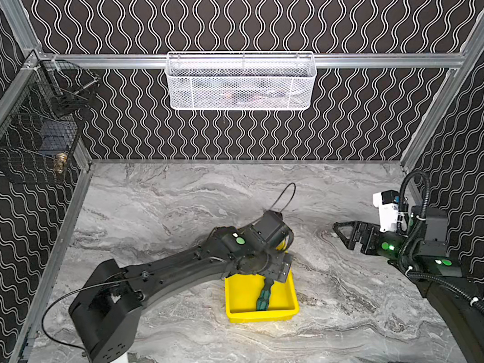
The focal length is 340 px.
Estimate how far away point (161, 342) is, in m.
0.84
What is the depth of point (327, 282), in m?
0.94
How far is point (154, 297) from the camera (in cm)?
47.8
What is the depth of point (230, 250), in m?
0.58
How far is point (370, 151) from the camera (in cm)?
123.5
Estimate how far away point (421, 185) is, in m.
1.20
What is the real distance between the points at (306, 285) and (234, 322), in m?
0.22
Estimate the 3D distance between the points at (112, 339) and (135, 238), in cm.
59.9
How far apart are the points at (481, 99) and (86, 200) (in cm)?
119.8
